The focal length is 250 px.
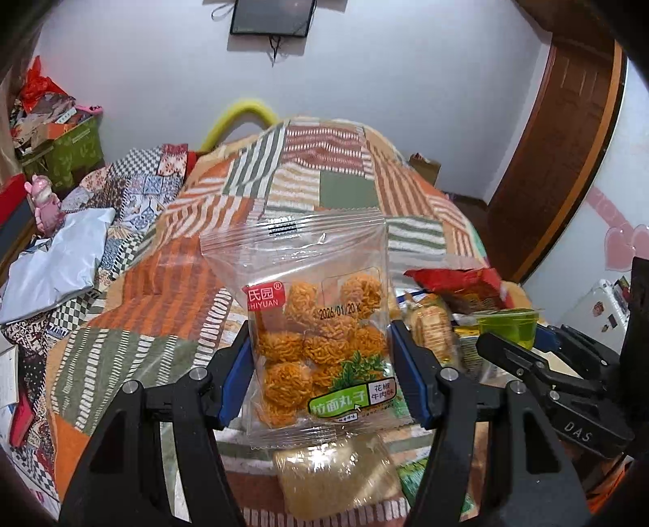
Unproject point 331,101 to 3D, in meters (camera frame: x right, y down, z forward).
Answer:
(0.036, -0.948, 1.252)

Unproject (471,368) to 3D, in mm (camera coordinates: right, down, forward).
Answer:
(135, 99, 187)

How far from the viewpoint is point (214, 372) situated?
77mm

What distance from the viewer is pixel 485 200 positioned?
79.83 inches

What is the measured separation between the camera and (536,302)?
3.382 ft

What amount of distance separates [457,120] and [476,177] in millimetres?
649

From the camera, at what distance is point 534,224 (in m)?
1.471

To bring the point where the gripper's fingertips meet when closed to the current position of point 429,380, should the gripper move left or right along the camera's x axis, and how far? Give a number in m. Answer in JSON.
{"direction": "right", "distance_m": 0.035}

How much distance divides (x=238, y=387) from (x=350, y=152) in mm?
534

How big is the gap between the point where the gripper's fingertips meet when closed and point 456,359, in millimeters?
140

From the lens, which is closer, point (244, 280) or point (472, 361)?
point (244, 280)

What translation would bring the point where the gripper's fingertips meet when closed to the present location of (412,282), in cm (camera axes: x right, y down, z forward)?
(9.5, -1.2, 12.9)

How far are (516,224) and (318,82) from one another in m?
1.890

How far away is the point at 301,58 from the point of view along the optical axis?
1024 millimetres

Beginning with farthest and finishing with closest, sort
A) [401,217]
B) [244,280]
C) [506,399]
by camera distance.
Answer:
[401,217] → [244,280] → [506,399]

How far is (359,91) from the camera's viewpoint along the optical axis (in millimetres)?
1228

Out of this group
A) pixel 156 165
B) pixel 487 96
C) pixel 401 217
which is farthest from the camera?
pixel 487 96

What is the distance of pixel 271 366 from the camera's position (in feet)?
0.303

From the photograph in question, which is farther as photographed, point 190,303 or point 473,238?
point 473,238

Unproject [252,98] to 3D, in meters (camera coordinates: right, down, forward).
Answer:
(-0.412, -0.921, 1.141)

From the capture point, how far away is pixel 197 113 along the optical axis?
111.0 centimetres

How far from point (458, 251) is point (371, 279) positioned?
1.321ft

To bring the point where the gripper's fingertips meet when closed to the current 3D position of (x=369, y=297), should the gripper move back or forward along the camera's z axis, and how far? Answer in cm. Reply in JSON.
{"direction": "back", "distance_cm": 2.5}

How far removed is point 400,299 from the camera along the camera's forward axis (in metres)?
0.236

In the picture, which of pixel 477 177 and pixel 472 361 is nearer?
pixel 472 361

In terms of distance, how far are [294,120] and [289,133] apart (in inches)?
3.78

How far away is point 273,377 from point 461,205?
7.693 ft
